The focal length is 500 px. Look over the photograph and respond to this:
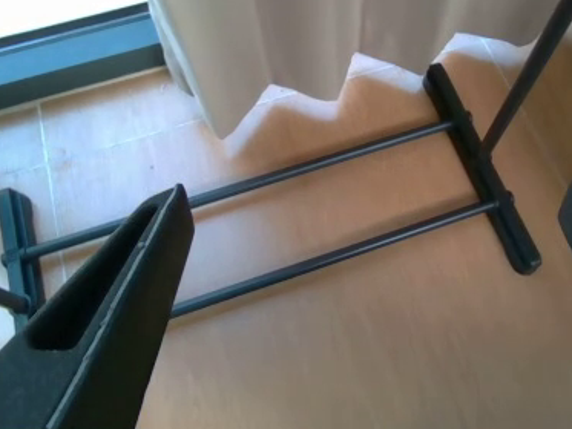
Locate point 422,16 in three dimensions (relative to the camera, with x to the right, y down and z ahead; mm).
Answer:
(220, -322, 792)

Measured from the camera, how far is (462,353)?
73.2cm

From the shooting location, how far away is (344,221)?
83.0cm

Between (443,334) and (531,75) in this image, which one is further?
(443,334)

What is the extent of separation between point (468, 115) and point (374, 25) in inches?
8.81

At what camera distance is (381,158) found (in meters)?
0.874

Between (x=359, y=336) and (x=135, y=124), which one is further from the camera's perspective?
(x=135, y=124)

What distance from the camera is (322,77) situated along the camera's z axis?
2.736ft

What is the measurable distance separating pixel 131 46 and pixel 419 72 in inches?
20.32

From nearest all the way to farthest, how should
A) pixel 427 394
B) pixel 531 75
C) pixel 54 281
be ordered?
pixel 531 75, pixel 427 394, pixel 54 281

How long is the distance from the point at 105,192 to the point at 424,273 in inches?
21.54

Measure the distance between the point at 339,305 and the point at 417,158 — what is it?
29.8 centimetres

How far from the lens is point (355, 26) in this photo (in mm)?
826

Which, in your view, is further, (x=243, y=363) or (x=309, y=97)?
(x=309, y=97)

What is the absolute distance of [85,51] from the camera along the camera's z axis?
0.919m

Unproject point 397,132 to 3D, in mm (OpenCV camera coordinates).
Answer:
(204, -150, 898)

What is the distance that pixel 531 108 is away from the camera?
894 millimetres

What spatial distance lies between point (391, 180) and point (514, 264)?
24.6 centimetres

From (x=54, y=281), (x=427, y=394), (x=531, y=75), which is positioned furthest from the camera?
(x=54, y=281)

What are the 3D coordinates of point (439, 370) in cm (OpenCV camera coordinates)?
(22.9, 23.3, 72.5)

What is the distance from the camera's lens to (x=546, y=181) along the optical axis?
832mm

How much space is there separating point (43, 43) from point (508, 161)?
84.7 centimetres

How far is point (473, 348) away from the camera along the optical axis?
0.732m
